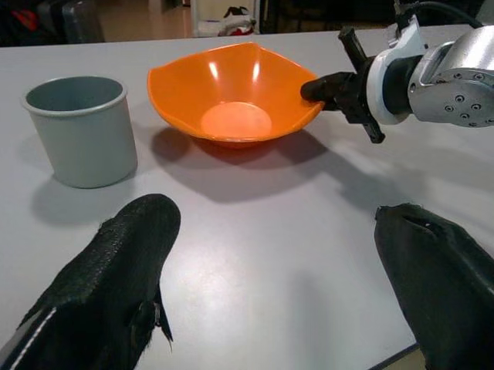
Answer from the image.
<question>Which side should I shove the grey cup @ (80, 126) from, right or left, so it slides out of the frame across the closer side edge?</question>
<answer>Right</answer>
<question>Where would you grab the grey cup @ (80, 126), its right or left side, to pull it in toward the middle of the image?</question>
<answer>Right</answer>
